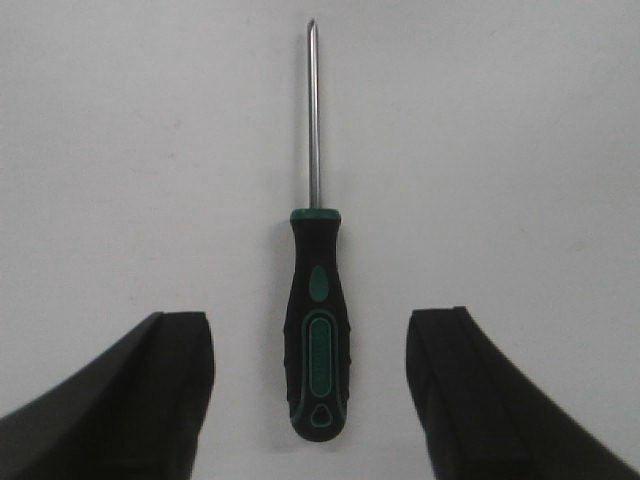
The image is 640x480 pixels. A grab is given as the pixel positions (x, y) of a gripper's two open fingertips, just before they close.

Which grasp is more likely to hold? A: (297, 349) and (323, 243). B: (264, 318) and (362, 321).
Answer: B

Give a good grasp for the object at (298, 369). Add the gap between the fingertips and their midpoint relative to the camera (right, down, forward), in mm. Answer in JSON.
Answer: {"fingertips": [[259, 317], [365, 314]], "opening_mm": 55, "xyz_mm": [3, 51, 255]}

